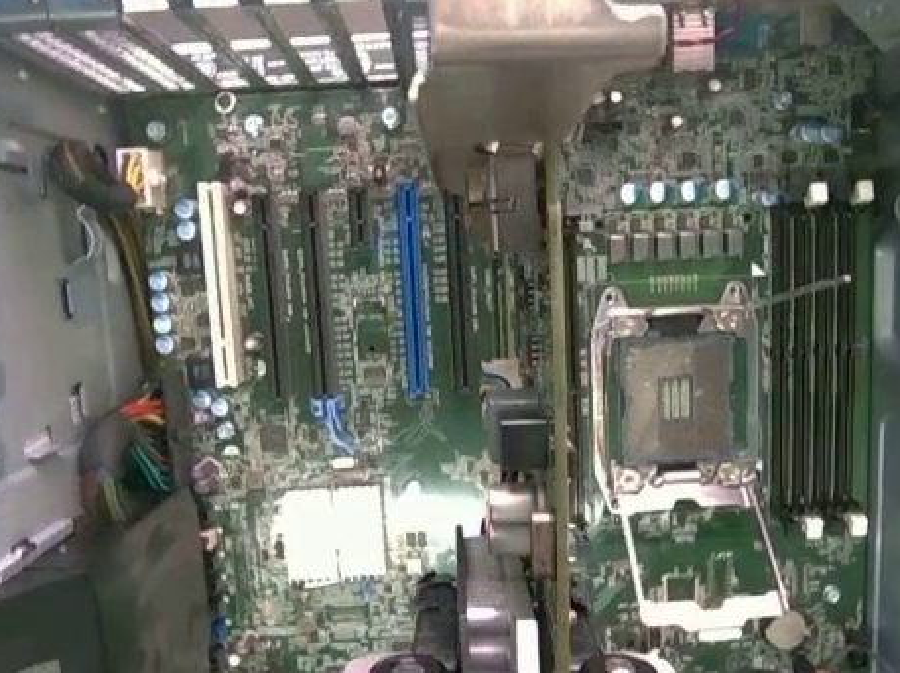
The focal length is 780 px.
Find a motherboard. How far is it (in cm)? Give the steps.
Position in the image: (337, 315)
Edge pixels: (193, 415), (867, 346)
Apparent size = √((867 - 193)² + (415 - 346)²) = 678 px
Physical size ≈ 30.3 cm
Depth = focal length × physical size / apparent size = 780 × 30.3 / 678 = 34.9 cm
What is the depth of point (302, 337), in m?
0.342
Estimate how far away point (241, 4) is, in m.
0.227
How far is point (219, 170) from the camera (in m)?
0.333
